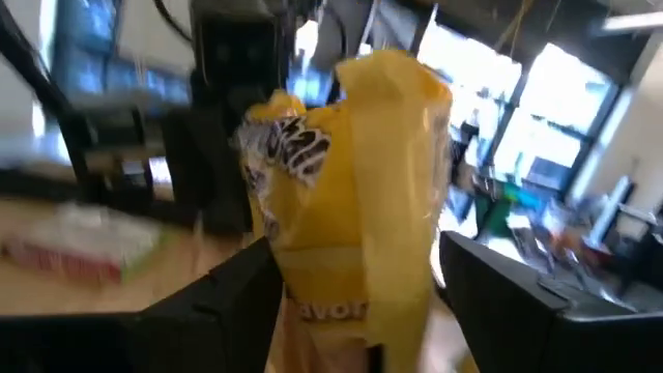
**In the tool frame, what's the up-or-down component of the offset to the Maruchan beef packet from the tool axis? Roughly is fine.**
34 millimeters up.

**How far left or right should I steer the arm to line up with the Maruchan beef packet? Roughly is fine.**
9 millimeters to the left.

